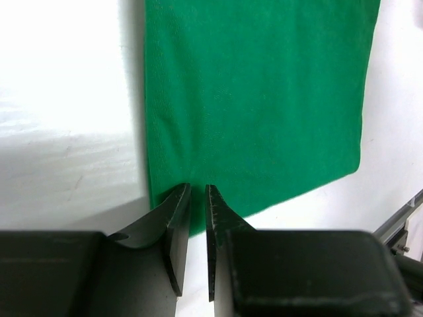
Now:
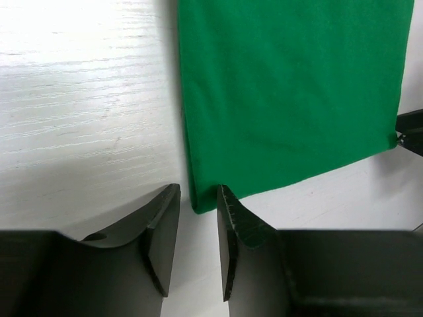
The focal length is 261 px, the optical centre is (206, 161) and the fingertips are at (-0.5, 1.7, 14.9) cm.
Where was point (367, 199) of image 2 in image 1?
[328, 221]
